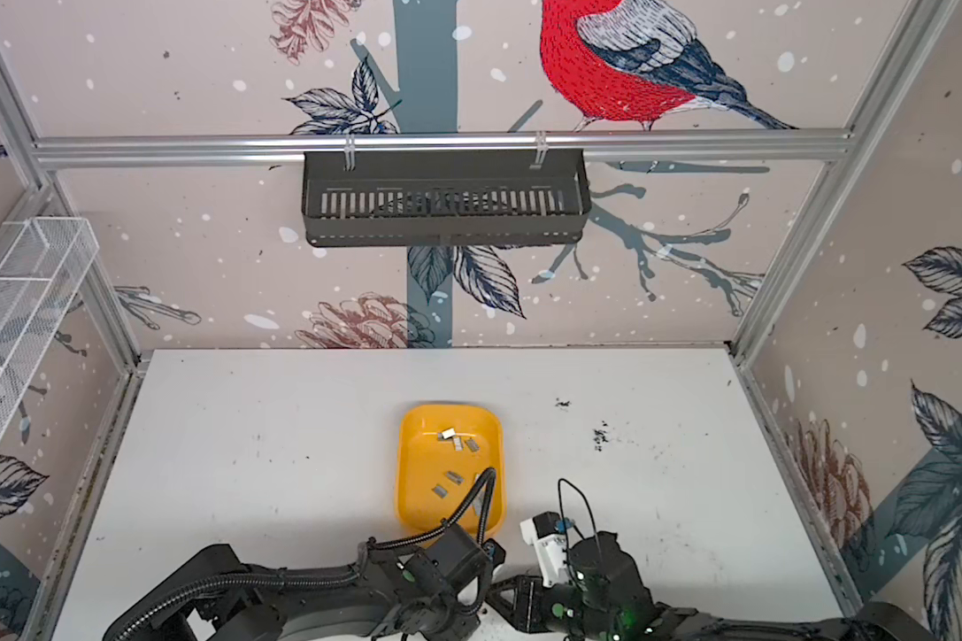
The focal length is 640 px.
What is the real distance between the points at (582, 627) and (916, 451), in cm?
49.7
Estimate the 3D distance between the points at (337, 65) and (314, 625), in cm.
73.9
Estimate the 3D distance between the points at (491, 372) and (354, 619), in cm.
71.2
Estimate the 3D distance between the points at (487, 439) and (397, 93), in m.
0.547
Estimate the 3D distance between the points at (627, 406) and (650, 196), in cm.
35.8
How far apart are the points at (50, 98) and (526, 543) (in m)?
0.905
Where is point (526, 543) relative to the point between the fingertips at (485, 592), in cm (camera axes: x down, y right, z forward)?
-7.6, 4.7, -4.1
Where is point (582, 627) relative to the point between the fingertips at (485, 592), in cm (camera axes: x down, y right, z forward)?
0.4, 9.7, -12.5
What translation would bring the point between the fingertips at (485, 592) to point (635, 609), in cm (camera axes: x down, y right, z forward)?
-3.1, 14.2, -17.0
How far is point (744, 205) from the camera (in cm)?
104.6
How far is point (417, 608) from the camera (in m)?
0.655
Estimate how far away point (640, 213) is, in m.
1.061
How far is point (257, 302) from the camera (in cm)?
119.2
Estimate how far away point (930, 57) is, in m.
0.829
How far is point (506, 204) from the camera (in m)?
1.069
